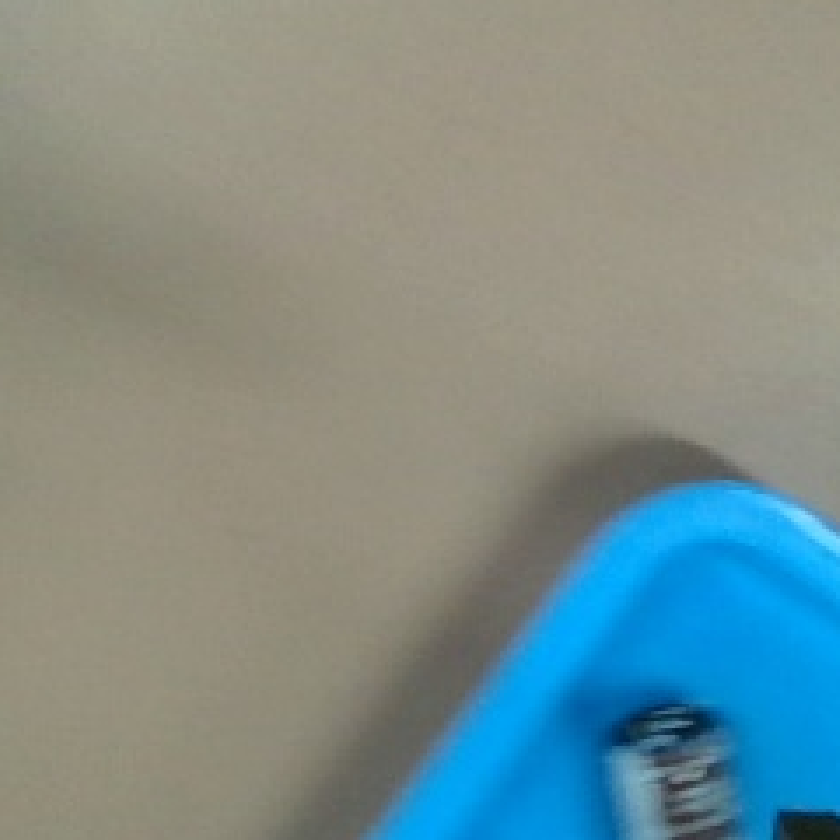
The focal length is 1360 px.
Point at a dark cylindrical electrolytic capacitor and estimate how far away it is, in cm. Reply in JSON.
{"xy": [673, 782], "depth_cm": 34.0}
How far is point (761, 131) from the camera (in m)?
0.346
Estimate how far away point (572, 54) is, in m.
0.343
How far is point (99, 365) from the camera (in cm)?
35.6
